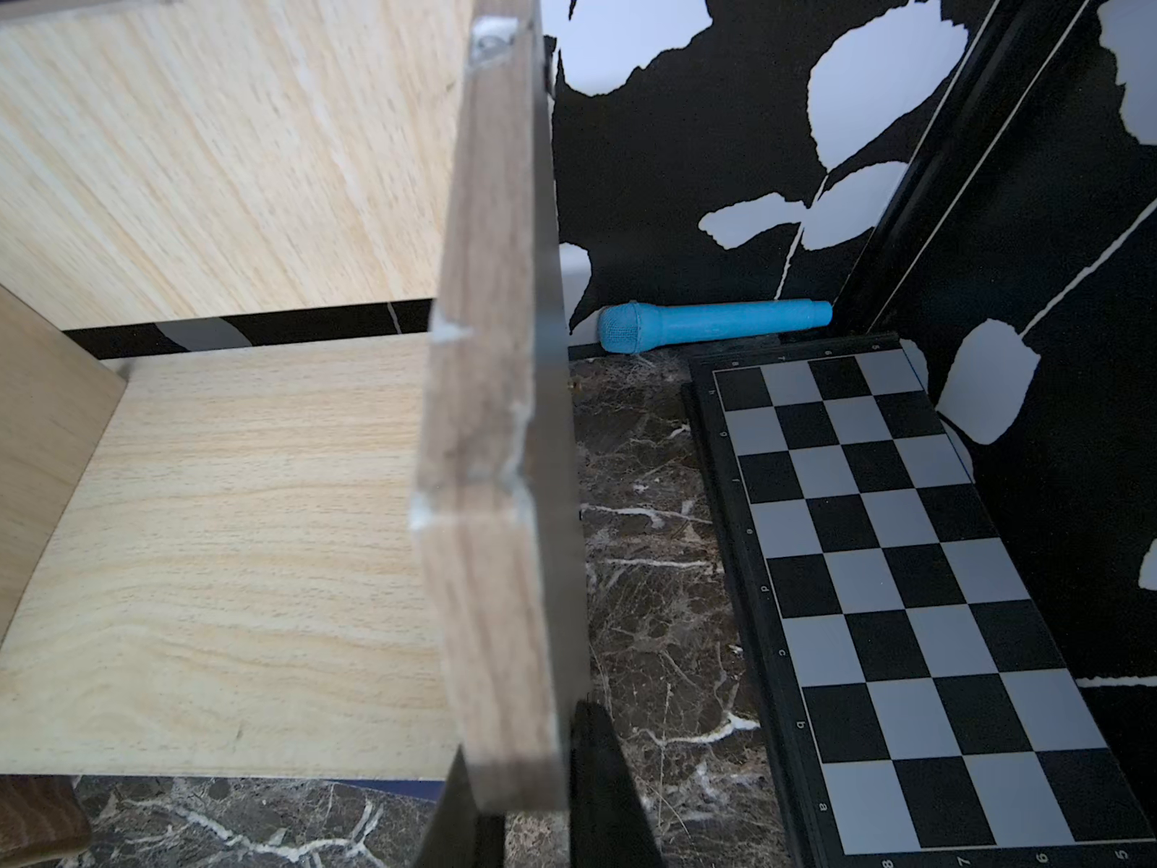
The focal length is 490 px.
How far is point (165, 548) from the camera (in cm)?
17.0
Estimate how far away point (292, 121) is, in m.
0.124
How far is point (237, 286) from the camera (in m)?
0.169
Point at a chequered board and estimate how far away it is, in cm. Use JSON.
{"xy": [950, 757], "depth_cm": 28.5}
